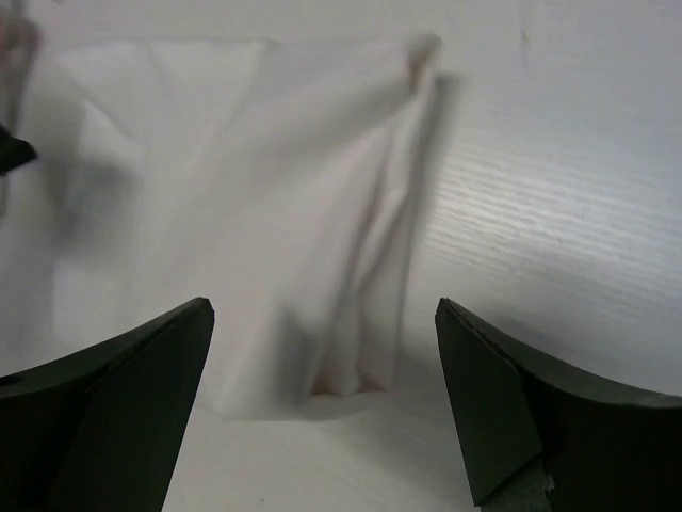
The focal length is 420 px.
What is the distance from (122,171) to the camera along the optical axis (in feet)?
0.993

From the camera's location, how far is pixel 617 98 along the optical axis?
0.562ft

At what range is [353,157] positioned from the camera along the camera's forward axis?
22.3 centimetres

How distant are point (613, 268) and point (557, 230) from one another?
2.6 cm

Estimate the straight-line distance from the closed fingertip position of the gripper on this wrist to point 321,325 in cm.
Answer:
8.0

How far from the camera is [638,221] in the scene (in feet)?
0.552

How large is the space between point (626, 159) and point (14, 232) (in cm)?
45.1

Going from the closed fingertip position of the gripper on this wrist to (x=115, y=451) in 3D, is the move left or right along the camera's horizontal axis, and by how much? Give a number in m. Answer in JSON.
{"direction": "left", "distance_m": 0.041}

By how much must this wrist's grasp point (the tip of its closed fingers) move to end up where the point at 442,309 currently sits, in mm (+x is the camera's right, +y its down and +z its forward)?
(42, 0, -4)

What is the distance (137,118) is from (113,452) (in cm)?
27.2

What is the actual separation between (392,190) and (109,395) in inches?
6.38

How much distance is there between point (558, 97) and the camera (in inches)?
7.12

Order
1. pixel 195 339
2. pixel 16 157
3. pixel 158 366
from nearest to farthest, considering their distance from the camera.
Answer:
pixel 158 366 < pixel 195 339 < pixel 16 157

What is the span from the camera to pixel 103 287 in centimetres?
30.8

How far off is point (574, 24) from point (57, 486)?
9.15 inches

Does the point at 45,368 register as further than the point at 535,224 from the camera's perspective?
No

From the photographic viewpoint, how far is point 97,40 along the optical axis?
0.316 m

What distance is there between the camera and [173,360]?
0.378 ft

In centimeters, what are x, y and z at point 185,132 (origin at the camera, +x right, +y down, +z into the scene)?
(-10.3, -8.6, 27.5)

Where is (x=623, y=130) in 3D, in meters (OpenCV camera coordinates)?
(0.117, -0.054, 0.170)

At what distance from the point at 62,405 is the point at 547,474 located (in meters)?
0.084

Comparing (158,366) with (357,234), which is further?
(357,234)

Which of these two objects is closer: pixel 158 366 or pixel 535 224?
pixel 158 366

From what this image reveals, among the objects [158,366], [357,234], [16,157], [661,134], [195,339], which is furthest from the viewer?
[16,157]

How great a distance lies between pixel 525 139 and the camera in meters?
0.187

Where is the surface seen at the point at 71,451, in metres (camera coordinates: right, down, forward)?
(-0.047, 0.033, 0.072)

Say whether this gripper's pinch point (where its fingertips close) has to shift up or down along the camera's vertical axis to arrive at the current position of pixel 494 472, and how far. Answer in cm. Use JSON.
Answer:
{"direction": "down", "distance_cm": 3.2}
